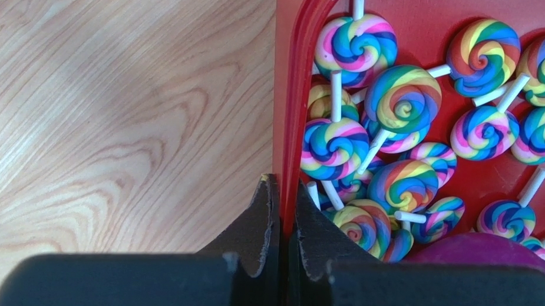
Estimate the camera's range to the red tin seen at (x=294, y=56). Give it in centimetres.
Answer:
Approximately 9.1 cm.
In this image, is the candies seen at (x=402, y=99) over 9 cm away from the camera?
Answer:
Yes
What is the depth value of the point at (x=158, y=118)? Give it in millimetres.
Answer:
The camera is 166 mm from the point at (x=158, y=118).
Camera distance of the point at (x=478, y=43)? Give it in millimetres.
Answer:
Looks like 124 mm.
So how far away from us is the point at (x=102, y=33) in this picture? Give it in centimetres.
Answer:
Approximately 15.3 cm.
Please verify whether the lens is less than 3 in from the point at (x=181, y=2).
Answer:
No
